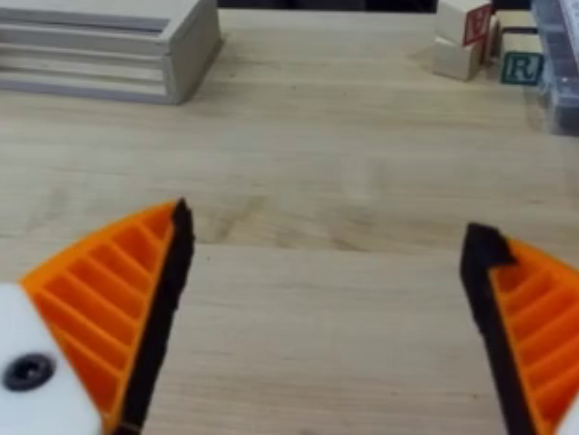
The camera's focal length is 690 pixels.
The camera's distance to pixel (274, 2) is greater than its distance to pixel (446, 207) by 2.261 m.
The camera's distance to pixel (315, 188) is greater than its distance to pixel (467, 422) by 0.128 m.
The camera's distance to pixel (321, 6) is greater than its distance to pixel (248, 167) by 2.189 m.
Pixel (128, 49) sits 0.524 m from the camera.
The direct distance between pixel (467, 422) and pixel (446, 207) works out to 0.149 m.
